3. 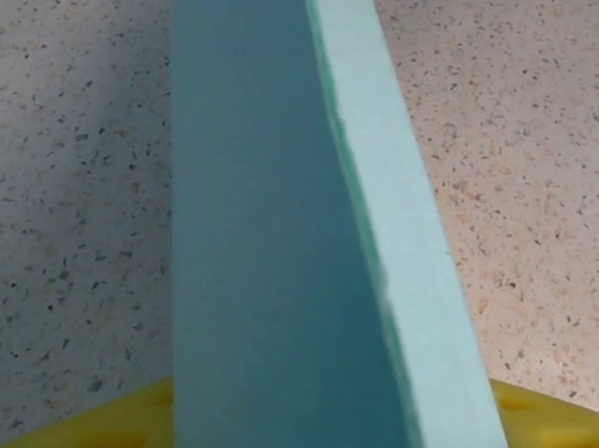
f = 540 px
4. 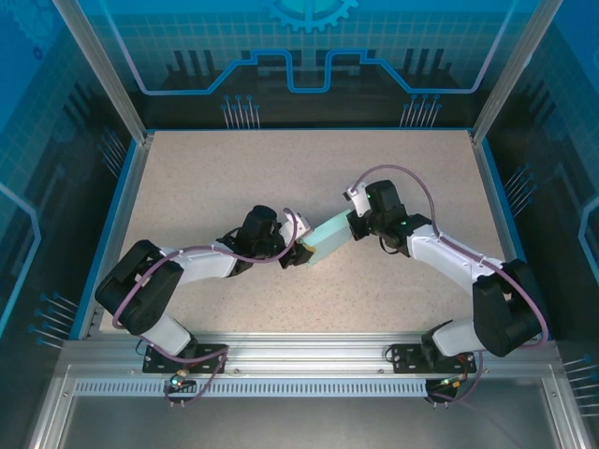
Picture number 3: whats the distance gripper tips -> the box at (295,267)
Roughly 40 millimeters.
